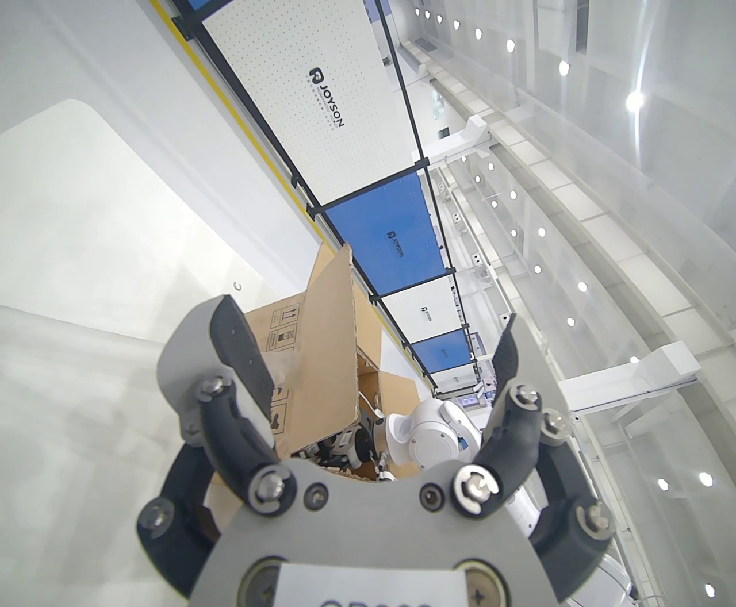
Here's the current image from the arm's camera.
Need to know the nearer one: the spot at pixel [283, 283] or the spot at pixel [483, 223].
the spot at pixel [283, 283]
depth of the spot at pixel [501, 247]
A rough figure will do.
~24 ft
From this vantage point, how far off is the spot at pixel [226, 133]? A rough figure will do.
~6 ft
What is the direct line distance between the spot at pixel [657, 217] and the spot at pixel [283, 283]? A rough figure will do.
~20 ft
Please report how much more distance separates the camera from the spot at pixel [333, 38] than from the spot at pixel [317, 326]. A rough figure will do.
~5 ft
